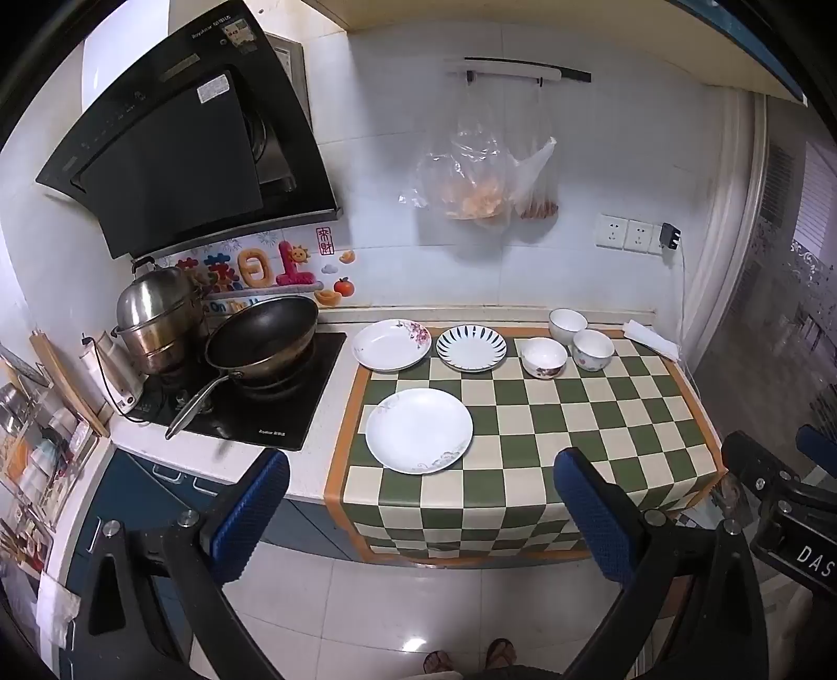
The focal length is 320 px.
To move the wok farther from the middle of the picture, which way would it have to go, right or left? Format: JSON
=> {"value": "left"}
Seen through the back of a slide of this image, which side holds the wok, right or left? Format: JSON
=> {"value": "right"}
